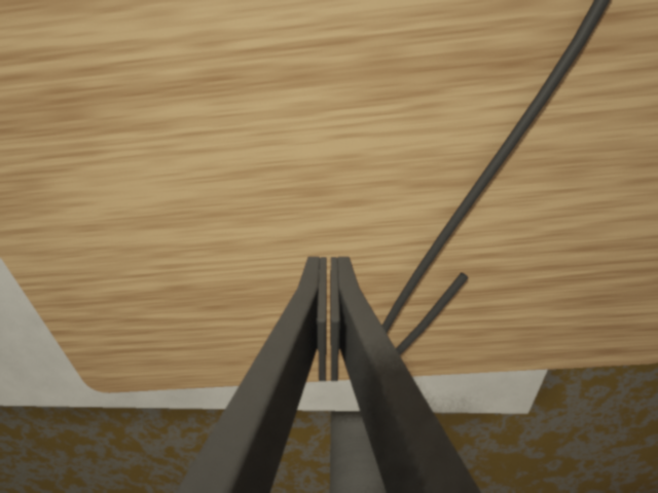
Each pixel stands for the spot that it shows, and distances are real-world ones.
d(pixel column 21, row 59, pixel column 553, row 59): 28.4 cm.
estimated depth of pixel column 545, row 386: 127.0 cm.
sensor-to-pixel column 37, row 344 distance: 30.3 cm.
excess range of pixel column 423, row 352 relative to pixel column 553, row 59: 11.1 cm.
pixel column 21, row 59 depth from viewpoint: 19.3 cm.
distance from camera to pixel column 43, row 346: 30.4 cm.
